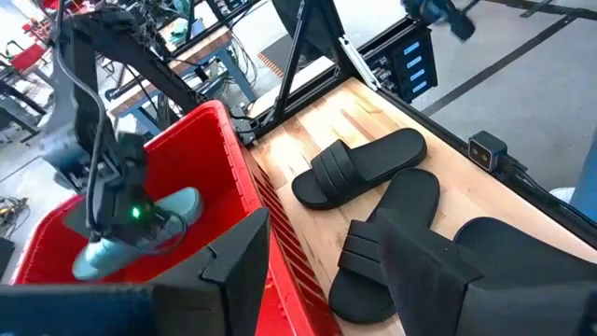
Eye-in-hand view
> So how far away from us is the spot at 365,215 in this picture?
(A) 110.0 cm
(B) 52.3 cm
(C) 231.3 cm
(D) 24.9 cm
B
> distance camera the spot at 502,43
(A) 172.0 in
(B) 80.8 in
B
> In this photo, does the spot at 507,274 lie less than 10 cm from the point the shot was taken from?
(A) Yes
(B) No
A
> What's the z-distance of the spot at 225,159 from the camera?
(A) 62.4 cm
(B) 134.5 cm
A
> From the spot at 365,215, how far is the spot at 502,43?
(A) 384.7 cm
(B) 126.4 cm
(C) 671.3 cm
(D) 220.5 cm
D
